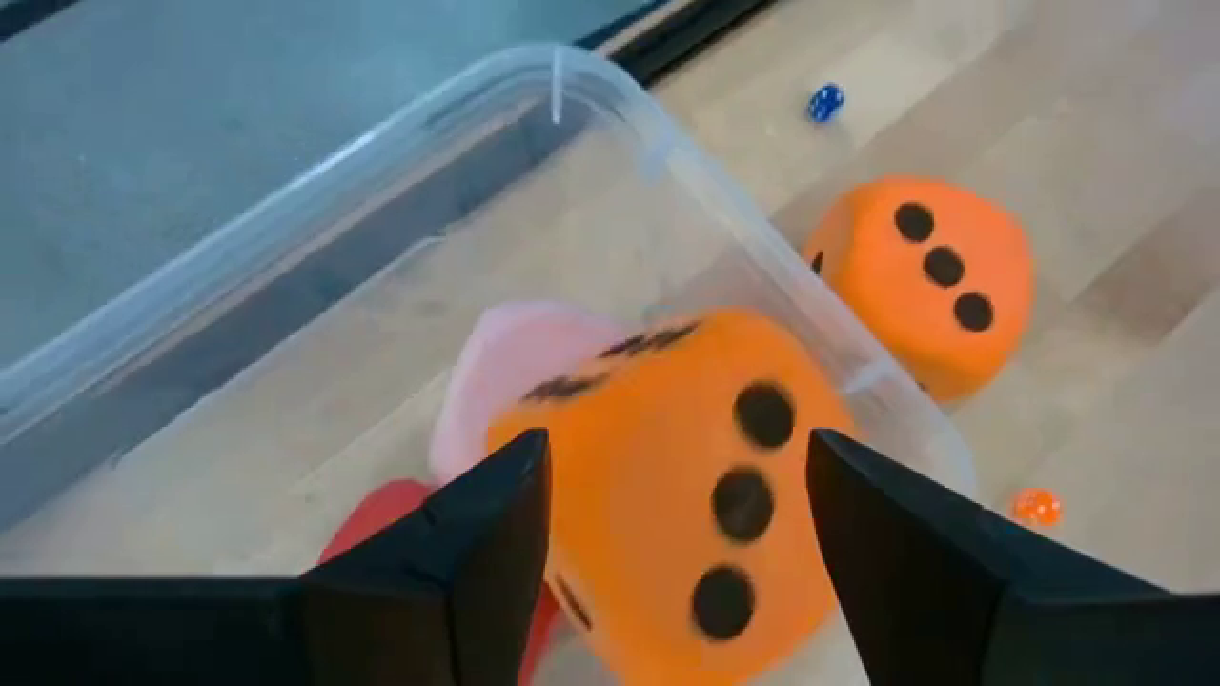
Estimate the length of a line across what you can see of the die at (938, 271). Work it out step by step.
Actual size ≈ 9.1 cm
Edges: (860, 187), (1013, 351)
Size in the image = sqrt((1013 - 860)^2 + (351 - 187)^2) = 224 px
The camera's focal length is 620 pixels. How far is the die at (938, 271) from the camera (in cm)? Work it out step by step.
Depth = focal length * actual size / size in the image = 620 * 9.1 / 224 = 25.2 cm
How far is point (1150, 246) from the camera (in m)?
0.353
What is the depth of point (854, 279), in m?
0.250
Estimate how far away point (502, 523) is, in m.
0.077
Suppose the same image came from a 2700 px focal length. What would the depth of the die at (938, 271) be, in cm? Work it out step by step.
Depth = focal length * actual size / size in the image = 2700 * 9.1 / 224 = 109.7 cm
